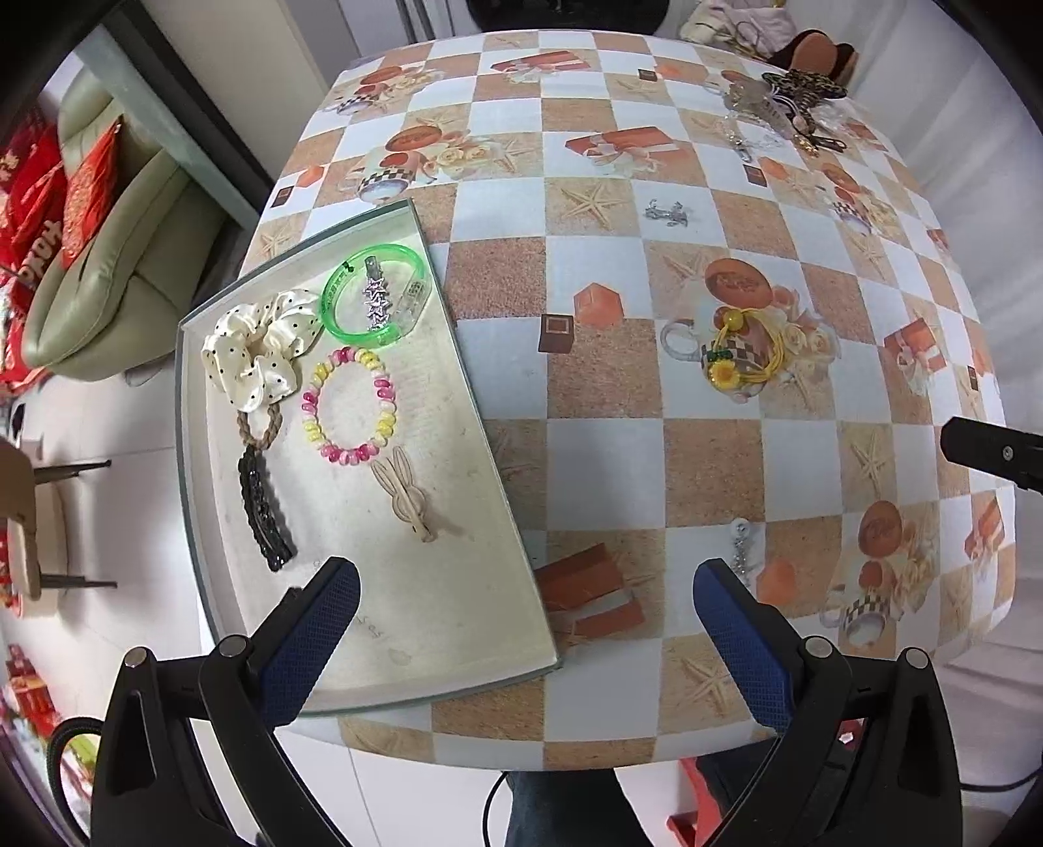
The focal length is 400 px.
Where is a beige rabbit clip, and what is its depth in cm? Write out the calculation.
Location: (405, 498)
Edge pixels: (385, 455), (426, 542)
Size in pixels = √((426 − 385)² + (542 − 455)²) = 96 px
True size ≈ 5.5 cm
Depth = focal length × true size ÷ size in pixels = 400 × 5.5 ÷ 96 = 22.9 cm
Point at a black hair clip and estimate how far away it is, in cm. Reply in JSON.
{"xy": [263, 514], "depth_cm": 20.6}
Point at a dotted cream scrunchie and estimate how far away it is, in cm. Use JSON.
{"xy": [258, 348], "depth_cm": 21.8}
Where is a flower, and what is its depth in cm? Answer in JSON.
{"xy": [725, 376], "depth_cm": 22.1}
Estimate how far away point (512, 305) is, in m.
0.241
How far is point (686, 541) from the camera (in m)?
0.211
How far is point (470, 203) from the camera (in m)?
0.258
